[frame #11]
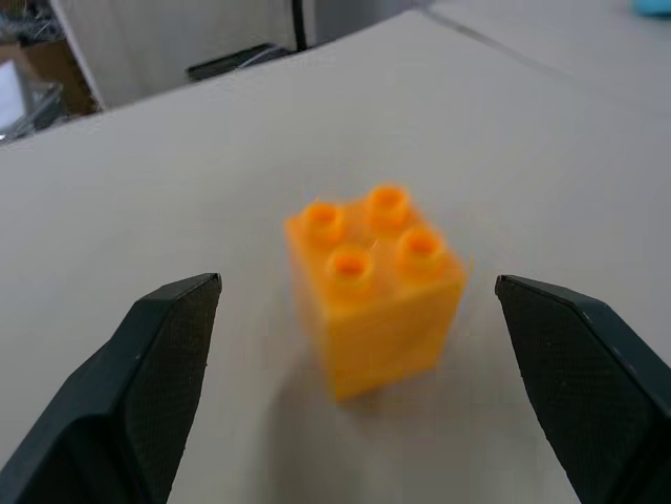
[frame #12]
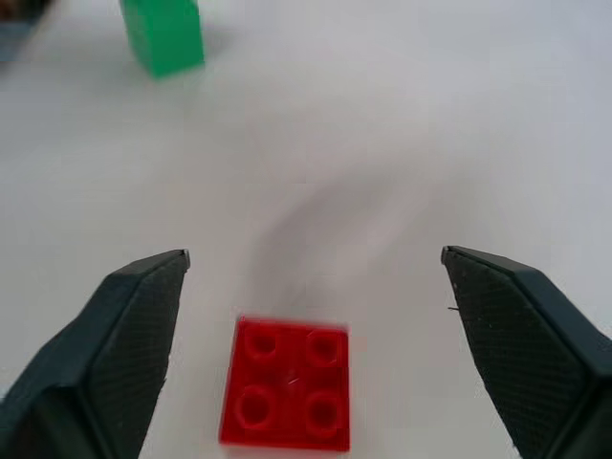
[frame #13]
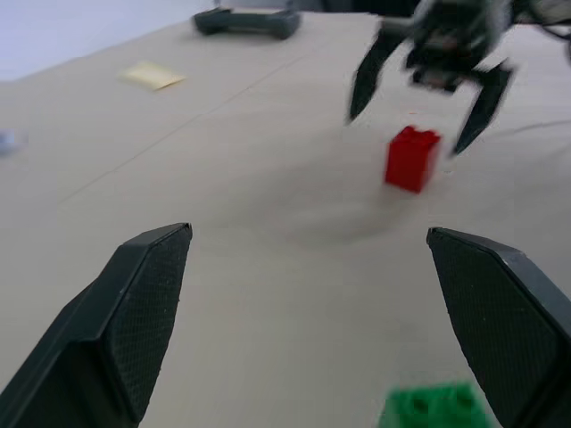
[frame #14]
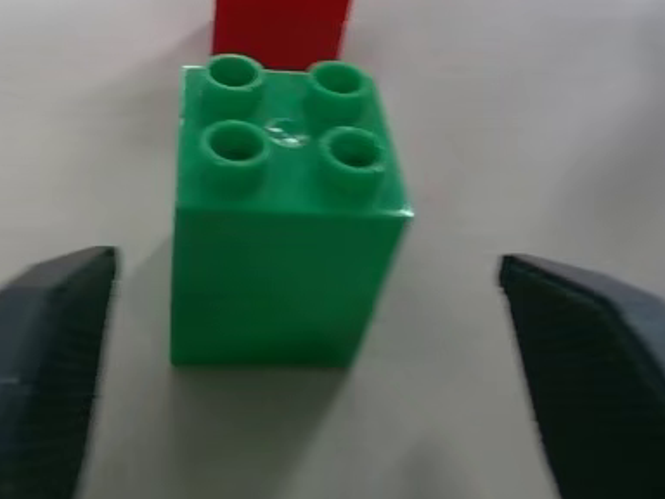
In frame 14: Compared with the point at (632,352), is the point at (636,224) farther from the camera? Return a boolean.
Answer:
True
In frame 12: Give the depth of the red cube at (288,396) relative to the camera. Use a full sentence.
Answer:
Looking through the camera, the red cube at (288,396) is about 0.099 metres away.
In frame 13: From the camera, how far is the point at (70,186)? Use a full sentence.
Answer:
Along the camera's viewing axis, the point at (70,186) is 0.349 metres out.
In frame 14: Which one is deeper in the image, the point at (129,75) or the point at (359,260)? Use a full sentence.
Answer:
Ranking the point at (359,260) and the point at (129,75) by depth, the farther comes out as the point at (129,75).
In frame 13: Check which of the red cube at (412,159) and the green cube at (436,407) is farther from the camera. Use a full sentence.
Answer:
Out of the red cube at (412,159) and the green cube at (436,407), the one further from the camera is the red cube.
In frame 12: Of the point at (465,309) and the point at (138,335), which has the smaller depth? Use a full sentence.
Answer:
Weighing the point at (465,309) against the point at (138,335) for camera distance, the nearer is the point at (138,335).
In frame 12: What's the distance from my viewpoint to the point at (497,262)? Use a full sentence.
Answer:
The point at (497,262) lies at roughly 0.083 metres from the camera.
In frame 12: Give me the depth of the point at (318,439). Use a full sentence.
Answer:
The camera is separated from the point at (318,439) by 0.096 metres.
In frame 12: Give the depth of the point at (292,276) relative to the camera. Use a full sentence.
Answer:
The point at (292,276) lies at roughly 0.157 metres from the camera.
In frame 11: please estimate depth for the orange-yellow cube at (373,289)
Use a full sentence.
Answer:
The scene depth at the orange-yellow cube at (373,289) is 0.090 metres.
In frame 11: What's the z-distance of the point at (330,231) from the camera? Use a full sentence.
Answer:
Along the camera's viewing axis, the point at (330,231) is 0.099 metres out.
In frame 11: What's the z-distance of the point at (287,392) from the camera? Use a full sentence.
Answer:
The z-distance from the camera to the point at (287,392) is 0.109 metres.
